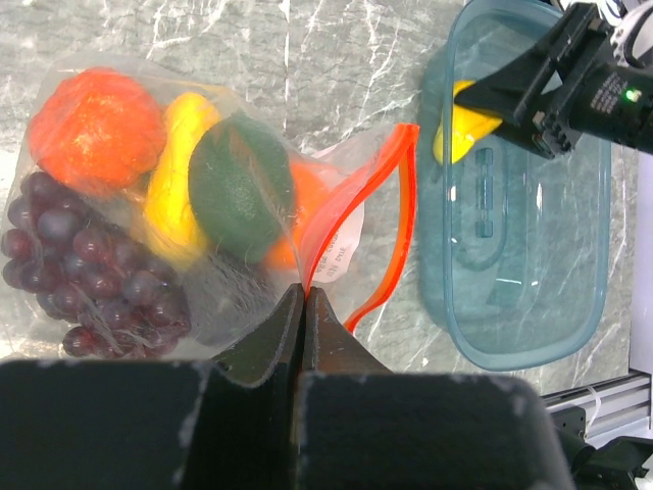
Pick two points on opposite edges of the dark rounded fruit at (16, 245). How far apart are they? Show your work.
Actual size ≈ 1.8 cm
Endpoints: (15, 257), (20, 229)
Size in pixels = √((20 − 15)² + (257 − 229)²) = 28 px
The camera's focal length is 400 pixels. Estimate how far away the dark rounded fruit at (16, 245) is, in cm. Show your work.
Depth = focal length × actual size ÷ size in pixels = 400 × 1.8 ÷ 28 = 25.7 cm
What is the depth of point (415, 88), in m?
0.425
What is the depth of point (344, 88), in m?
0.387
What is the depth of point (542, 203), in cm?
52.3
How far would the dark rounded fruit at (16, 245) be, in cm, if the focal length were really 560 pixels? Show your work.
Depth = focal length × actual size ÷ size in pixels = 560 × 1.8 ÷ 28 = 36.0 cm
